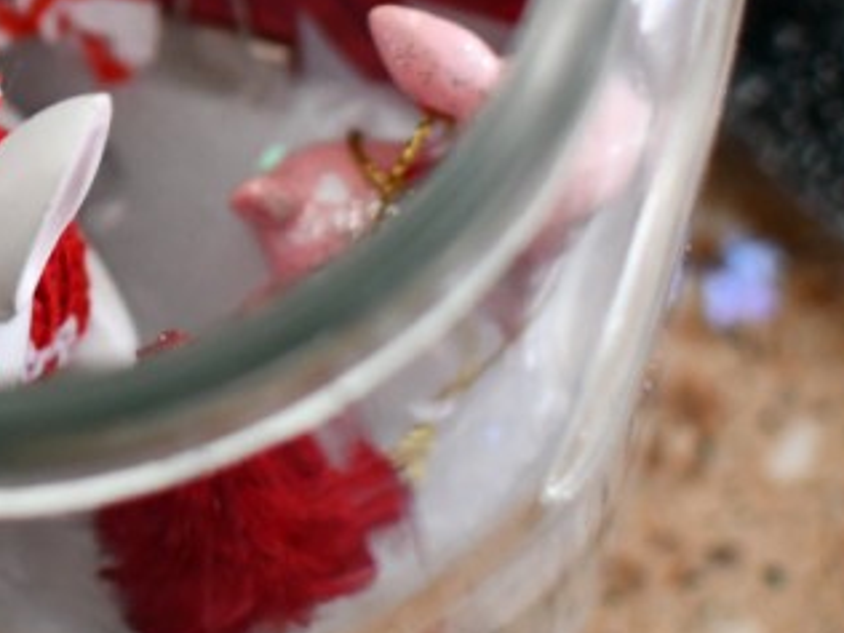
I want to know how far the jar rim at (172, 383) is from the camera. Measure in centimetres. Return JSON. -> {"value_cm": 29.8}
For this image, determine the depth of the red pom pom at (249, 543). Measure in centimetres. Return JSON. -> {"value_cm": 34.3}
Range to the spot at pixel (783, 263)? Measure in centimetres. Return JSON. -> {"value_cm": 43.2}
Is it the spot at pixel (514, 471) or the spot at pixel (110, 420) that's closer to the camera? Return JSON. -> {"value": "spot at pixel (110, 420)"}
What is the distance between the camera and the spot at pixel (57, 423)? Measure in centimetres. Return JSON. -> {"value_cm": 29.7}
